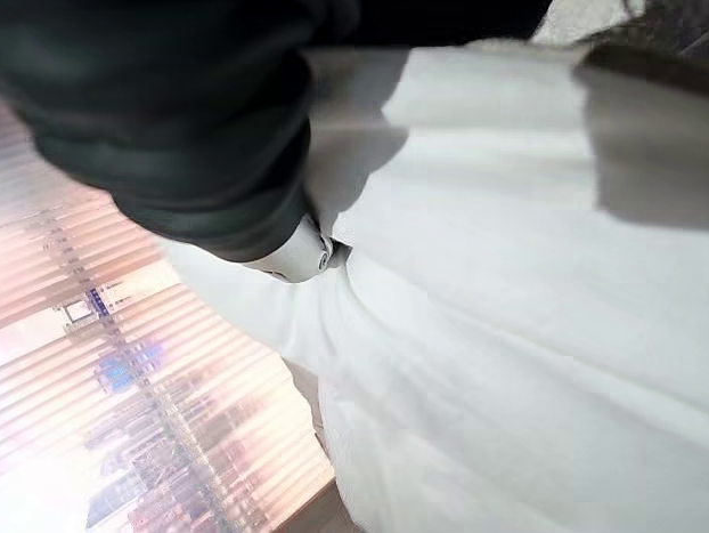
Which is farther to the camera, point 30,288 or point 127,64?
point 30,288

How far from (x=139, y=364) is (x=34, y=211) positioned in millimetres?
535

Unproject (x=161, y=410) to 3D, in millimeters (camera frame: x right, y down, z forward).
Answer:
(-627, 466, 1125)

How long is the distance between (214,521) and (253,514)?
0.414 ft

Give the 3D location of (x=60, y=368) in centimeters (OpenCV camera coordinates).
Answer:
(-86.9, 30.0, 101.6)

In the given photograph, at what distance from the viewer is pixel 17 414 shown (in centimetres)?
94.8

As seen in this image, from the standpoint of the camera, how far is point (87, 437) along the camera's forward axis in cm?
102.0

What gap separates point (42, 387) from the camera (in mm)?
987

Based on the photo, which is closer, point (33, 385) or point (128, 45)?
point (128, 45)

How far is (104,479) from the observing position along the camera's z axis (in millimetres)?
1019

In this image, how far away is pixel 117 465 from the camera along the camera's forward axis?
1043 mm

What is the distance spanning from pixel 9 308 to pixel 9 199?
306mm

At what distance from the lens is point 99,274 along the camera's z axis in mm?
1083

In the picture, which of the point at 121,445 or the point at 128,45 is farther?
the point at 121,445

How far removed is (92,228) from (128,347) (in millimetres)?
383

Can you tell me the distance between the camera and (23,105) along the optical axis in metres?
0.062

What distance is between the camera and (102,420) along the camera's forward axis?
3.432 ft

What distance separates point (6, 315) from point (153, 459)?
59.9 cm

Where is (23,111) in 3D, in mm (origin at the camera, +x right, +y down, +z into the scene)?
(-61, -28, 64)

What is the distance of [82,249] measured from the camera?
106.3cm

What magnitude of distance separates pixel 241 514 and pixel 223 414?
12.92 inches
